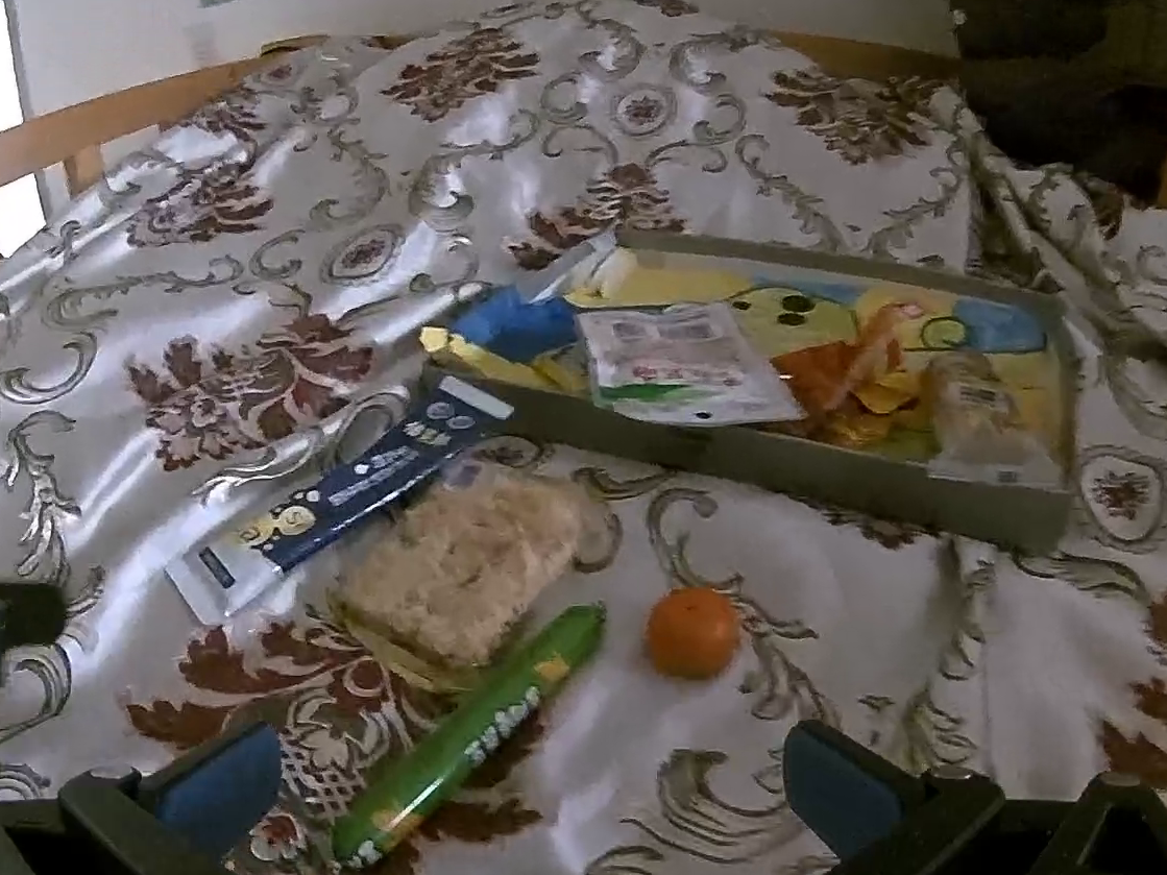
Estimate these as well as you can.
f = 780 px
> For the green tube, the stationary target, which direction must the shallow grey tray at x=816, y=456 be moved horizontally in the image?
Left.
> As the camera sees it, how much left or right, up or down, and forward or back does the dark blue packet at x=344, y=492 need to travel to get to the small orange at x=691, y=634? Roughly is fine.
Right 0.14 m; down 0.06 m; back 0.06 m.
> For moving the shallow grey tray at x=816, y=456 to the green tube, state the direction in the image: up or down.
Down.
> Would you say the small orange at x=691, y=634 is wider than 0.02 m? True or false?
True.
